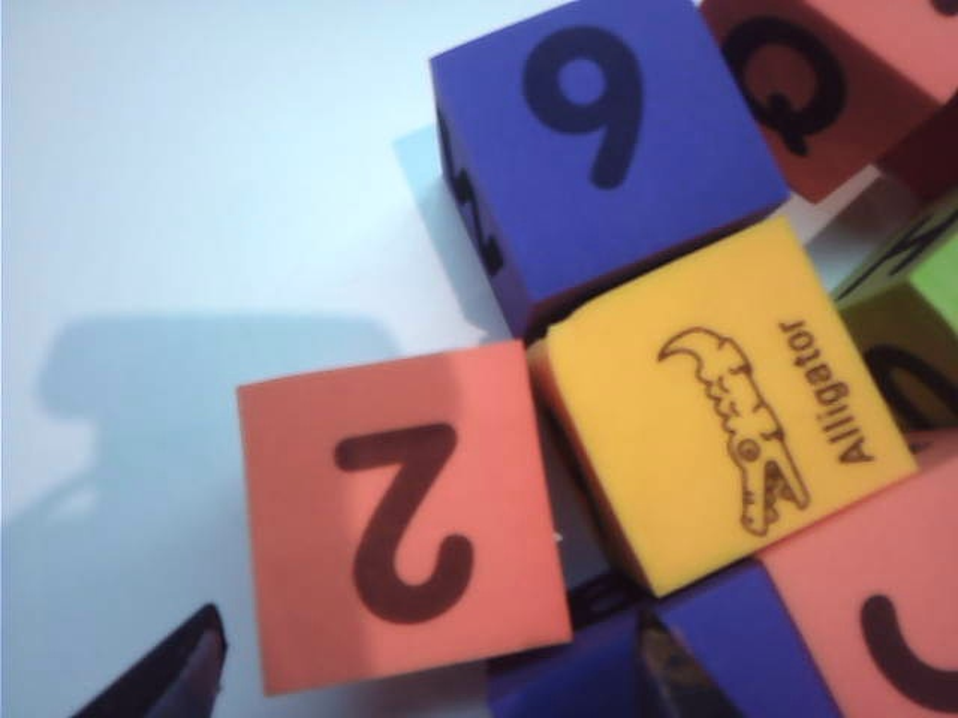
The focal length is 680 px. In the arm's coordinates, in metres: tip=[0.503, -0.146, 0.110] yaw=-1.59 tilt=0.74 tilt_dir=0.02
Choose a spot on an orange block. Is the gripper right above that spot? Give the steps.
Orange block: at (404, 542)
Going straight down, the gripper lands at: (437, 617)
Gap right in the picture ≈ -0.005 m
Gap up in the picture ≈ 0.012 m
Picture right, in the arm's axes = (cos(yaw), sin(yaw)) = (cos(-1.59), sin(-1.59)) = (-0.019, -1.000)
Picture up, in the arm's axes = (-sin(yaw), cos(yaw)) = (1.000, -0.019)
Move = gap right * picture right + gap up * picture up = -0.005 * (-0.019, -1.000) + 0.012 * (1.000, -0.019) = (0.012, 0.005) m
Target = tip + move = (0.503, -0.146) + (0.012, 0.005) = (0.515, -0.141) m
Length of the move = sqrt(0.012^2 + 0.005^2) = 0.013 m
Lined up (within 0.02 m)? 0.013 < 0.02, so yes
